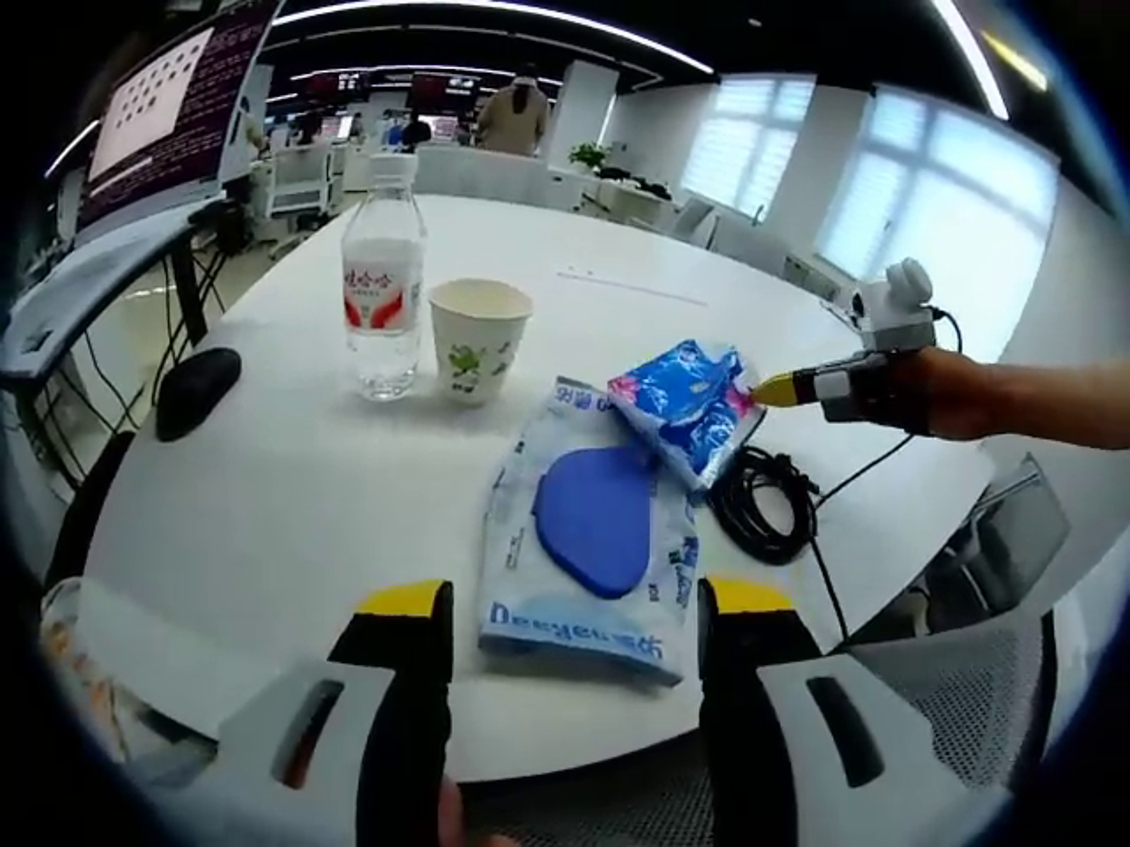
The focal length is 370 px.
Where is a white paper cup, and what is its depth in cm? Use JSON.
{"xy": [477, 360], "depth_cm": 24.4}
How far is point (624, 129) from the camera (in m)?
4.83
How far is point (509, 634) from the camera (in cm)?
13.8
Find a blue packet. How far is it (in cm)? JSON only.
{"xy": [684, 397], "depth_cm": 28.0}
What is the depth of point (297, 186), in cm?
166.9
